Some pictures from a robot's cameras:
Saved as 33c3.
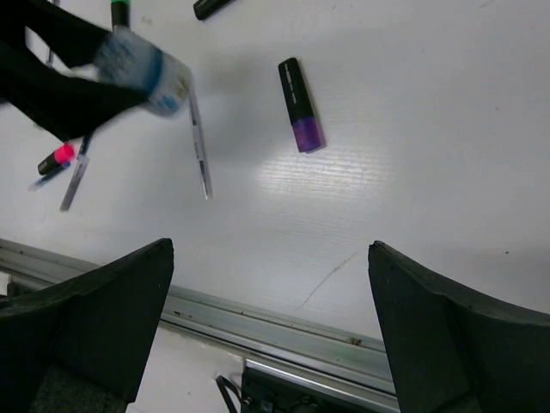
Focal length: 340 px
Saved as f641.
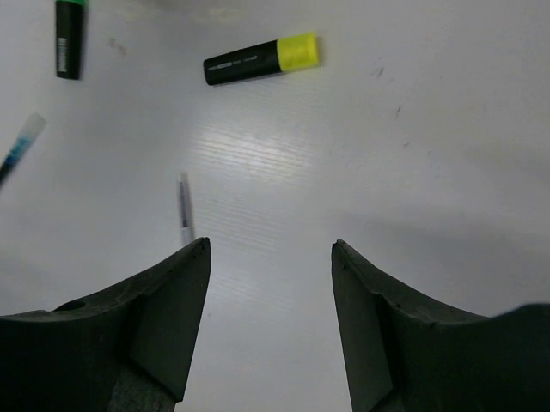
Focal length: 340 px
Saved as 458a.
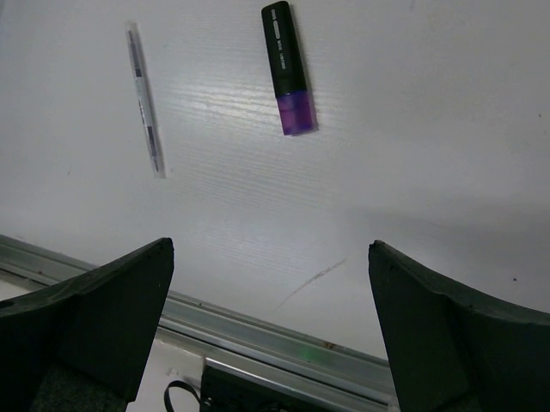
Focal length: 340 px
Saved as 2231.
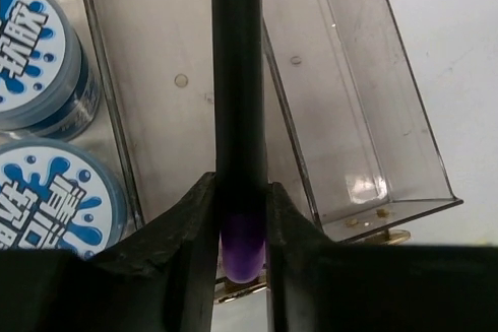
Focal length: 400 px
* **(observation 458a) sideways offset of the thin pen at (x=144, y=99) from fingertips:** left 13.5 centimetres
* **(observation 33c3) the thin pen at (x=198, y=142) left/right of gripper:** left
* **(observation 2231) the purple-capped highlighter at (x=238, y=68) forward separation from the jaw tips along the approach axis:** 0.9 centimetres
